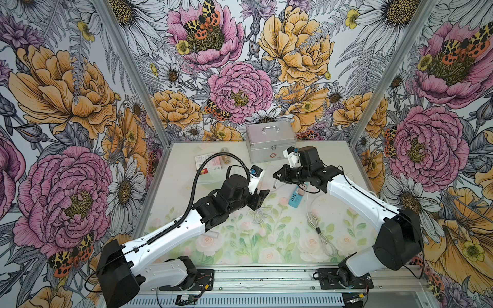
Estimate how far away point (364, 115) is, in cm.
110.4
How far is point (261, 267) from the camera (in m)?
0.811
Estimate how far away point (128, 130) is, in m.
0.888
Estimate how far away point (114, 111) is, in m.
0.801
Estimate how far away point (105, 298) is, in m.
0.415
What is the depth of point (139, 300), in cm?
71.8
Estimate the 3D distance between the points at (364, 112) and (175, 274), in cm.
117.7
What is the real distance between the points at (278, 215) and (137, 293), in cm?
62.0
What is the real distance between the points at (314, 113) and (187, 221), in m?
0.916
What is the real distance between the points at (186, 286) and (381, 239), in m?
0.613
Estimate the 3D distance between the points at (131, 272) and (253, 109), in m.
0.896
